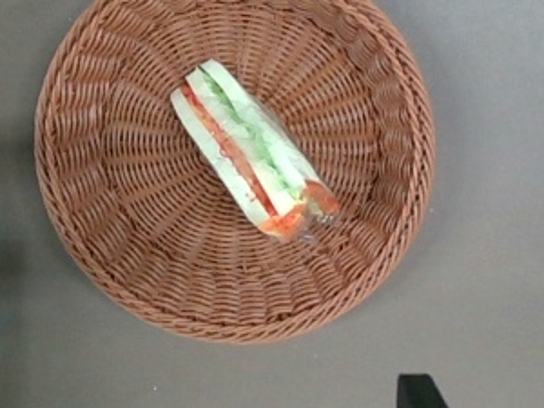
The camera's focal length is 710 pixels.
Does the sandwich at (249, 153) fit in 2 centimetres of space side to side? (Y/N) N
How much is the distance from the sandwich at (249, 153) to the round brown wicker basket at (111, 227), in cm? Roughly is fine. ~16 centimetres
